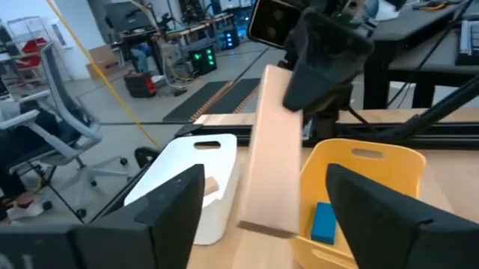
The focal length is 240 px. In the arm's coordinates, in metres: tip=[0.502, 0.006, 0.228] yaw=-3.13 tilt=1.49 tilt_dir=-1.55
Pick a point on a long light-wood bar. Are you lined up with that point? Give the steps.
Long light-wood bar: at (273, 150)
Going straight down, the gripper lands at: (271, 229)
Error right in the picture ≈ 0.008 m
Error up in the picture ≈ 0.040 m
Picture right, in the arm's axes = (cos(yaw), sin(yaw)) = (cos(-3.13), sin(-3.13)) = (-1.000, -0.012)
Picture up, in the arm's axes = (-sin(yaw), cos(yaw)) = (0.012, -1.000)
Move = error right × picture right + error up × picture up = 0.008 × (-1.000, -0.012) + 0.040 × (0.012, -1.000) = (-0.008, -0.040) m
New position = tip + move = (0.502, 0.006) + (-0.008, -0.040) = (0.494, -0.034) m
Length of the move = √((-0.008)² + (-0.040)²) = 0.041 m
Lined up (within 0.02 m)? 0.041 ≥ 0.02, so no
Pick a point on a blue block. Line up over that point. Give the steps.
Blue block: at (322, 223)
Going straight down, the gripper lands at: (271, 229)
Error right in the picture ≈ 0.070 m
Error up in the picture ≈ 0.161 m
Picture right, in the arm's axes = (cos(yaw), sin(yaw)) = (cos(-3.13), sin(-3.13)) = (-1.000, -0.012)
Picture up, in the arm's axes = (-sin(yaw), cos(yaw)) = (0.012, -1.000)
Move = error right × picture right + error up × picture up = 0.070 × (-1.000, -0.012) + 0.161 × (0.012, -1.000) = (-0.068, -0.162) m
New position = tip + move = (0.502, 0.006) + (-0.068, -0.162) = (0.434, -0.156) m
Length of the move = √((-0.068)² + (-0.162)²) = 0.176 m
Lined up already (within 0.02 m)? 0.176 ≥ 0.02, so no
